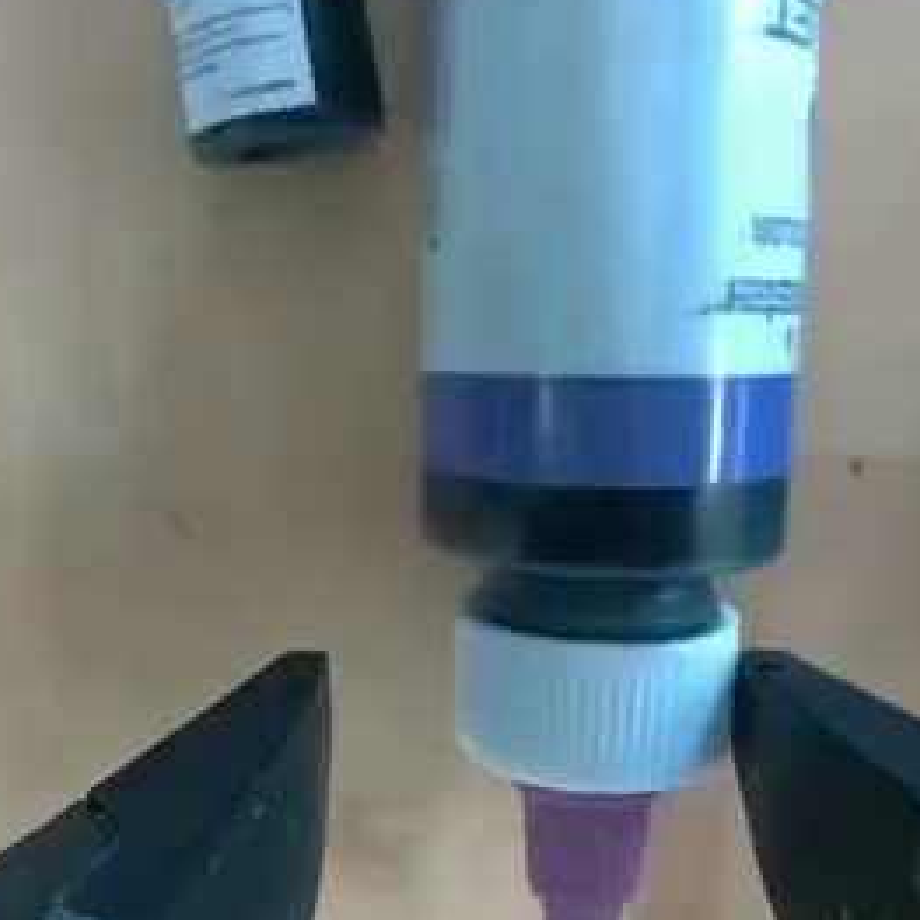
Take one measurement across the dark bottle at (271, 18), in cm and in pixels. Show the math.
Physical size ~ 2.0 cm
Endpoints: (169, 35), (365, 4)
Size in pixels = sqrt((365 - 169)**2 + (35 - 4)**2) = 198 px
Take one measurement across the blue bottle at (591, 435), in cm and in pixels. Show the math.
Physical size ~ 3.3 cm
Endpoints: (425, 431), (792, 441)
Size in pixels = sqrt((792 - 425)**2 + (441 - 431)**2) = 367 px
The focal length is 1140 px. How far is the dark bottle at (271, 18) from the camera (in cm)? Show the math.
Distance = focal length * physical size / size in pixels = 1140 * 2.0 / 198 = 11.5 cm
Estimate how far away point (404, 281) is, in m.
0.127
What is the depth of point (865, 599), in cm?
14.0
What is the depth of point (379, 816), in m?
0.135
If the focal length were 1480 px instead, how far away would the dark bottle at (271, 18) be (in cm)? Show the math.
Distance = focal length * physical size / size in pixels = 1480 * 2.0 / 198 = 14.9 cm
